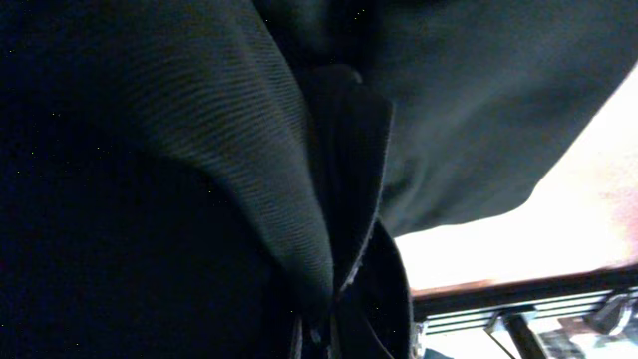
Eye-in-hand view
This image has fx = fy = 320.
Operator: I want to know how far the spot at pixel (181, 77) is from the camera. Report lengths in mm. No need to be exact. Say it as you would aloud.
Robot: Sixty-five millimetres
Operator: What's the depth to the spot at pixel (383, 48)? Report lengths in mm. No need to be exact. Say it as you would aloud.
Robot: One hundred sixty-five millimetres
Operator: Estimate the depth separation of the spot at pixel (507, 92) relative to the spot at pixel (194, 201). Report lengths in mm. No need to be exact. Say it as you would aloud.
Robot: One hundred seven millimetres
Operator: Between the spot at pixel (270, 171) and the spot at pixel (464, 283), what's closest to the camera?
Robot: The spot at pixel (270, 171)
Operator: How far away from the viewer does the spot at pixel (165, 122) sit? Report lengths in mm. No need to be exact. Say it as you would aloud.
Robot: Sixty-five millimetres
